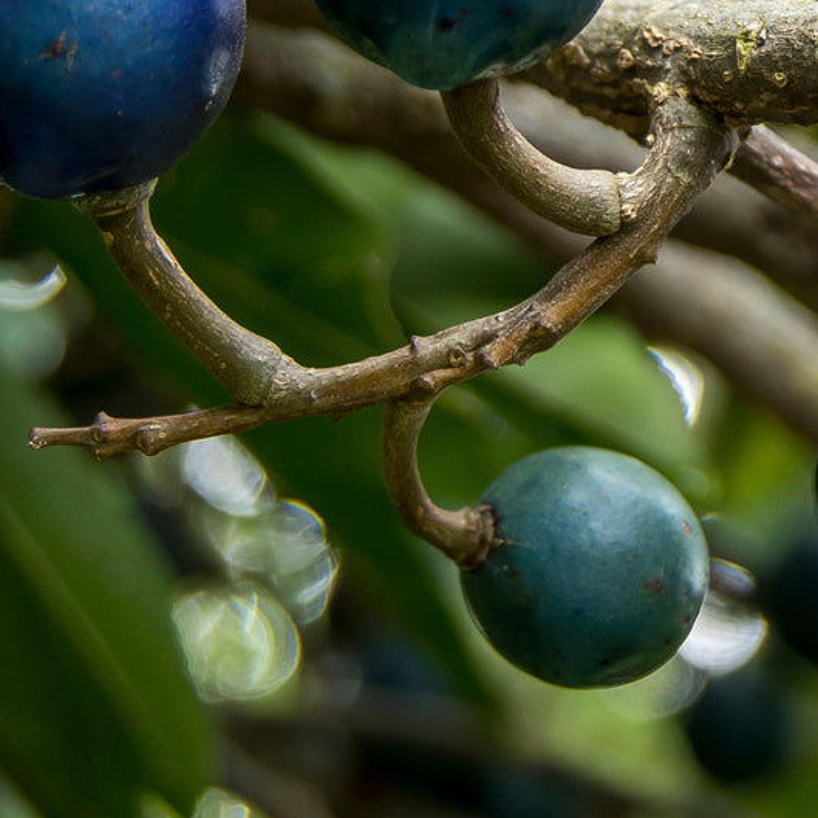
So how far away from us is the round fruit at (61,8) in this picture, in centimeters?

10.2 centimeters.

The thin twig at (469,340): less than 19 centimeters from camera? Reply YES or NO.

YES.

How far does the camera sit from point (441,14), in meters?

0.104 meters.

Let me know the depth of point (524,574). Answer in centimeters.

12.2 centimeters.

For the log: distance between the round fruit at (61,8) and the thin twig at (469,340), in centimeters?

2.2 centimeters.

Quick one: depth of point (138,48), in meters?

0.103 meters.

